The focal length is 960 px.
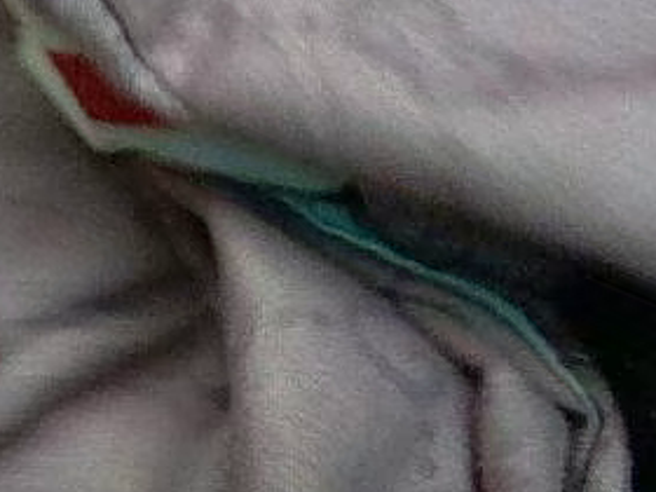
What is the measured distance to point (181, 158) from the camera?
0.081 m

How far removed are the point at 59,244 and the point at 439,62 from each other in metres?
0.053

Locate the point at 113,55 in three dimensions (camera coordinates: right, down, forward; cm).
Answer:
(-1.6, -1.5, 7.1)

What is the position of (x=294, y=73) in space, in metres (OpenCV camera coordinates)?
(-0.003, -0.012, 0.069)

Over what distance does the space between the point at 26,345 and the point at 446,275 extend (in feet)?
0.145

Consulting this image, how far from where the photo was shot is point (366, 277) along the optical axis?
0.285 feet

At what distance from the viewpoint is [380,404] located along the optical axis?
80 millimetres

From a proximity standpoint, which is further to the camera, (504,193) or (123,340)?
(123,340)

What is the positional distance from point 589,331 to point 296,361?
27mm

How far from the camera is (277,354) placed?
0.080 meters

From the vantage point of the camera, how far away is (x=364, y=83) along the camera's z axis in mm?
69

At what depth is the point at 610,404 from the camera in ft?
0.278

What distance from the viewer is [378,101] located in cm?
6.8

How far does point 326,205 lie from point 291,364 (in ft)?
0.048

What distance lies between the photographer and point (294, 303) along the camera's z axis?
3.25 inches

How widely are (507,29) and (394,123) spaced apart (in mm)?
13

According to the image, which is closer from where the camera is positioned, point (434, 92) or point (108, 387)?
point (434, 92)

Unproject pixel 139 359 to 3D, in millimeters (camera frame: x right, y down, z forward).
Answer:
(-20, 12, 99)

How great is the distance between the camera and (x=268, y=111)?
0.227ft
